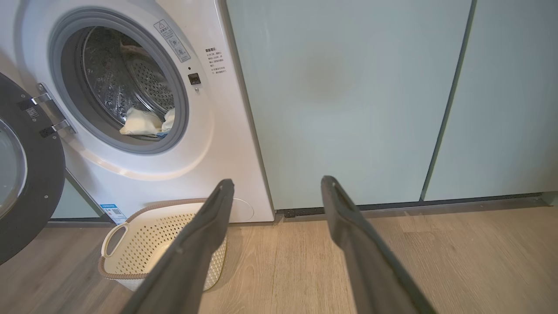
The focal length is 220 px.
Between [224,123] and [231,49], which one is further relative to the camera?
[224,123]

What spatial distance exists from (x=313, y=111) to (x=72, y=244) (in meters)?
1.058

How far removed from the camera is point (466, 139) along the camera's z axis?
486 millimetres

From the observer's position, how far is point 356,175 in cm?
56.0

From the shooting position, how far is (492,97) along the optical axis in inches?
16.86

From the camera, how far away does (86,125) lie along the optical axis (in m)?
0.549

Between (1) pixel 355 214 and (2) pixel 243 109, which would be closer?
(1) pixel 355 214

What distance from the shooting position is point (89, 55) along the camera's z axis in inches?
21.17

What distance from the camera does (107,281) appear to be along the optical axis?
0.643 m

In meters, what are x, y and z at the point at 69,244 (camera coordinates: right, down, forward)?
(-0.832, 0.353, 0.817)

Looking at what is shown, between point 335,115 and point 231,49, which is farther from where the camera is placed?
point 335,115

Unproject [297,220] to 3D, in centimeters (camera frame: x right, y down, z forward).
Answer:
(6.9, 21.5, 71.6)

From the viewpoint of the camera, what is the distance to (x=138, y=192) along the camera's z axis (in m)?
0.664

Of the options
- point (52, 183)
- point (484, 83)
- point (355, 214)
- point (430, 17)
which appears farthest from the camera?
point (52, 183)

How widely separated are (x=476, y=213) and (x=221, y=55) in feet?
2.785

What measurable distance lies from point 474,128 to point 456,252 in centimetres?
33.1

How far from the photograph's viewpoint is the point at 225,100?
46.3 centimetres

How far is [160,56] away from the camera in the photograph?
17.09 inches

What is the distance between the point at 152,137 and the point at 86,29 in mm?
302

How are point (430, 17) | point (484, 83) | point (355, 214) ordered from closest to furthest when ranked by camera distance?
point (355, 214), point (430, 17), point (484, 83)

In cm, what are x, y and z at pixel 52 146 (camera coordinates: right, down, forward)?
(-56.7, -2.4, 51.3)

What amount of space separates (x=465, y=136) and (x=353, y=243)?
1.918ft

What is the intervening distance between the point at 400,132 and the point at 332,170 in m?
0.180
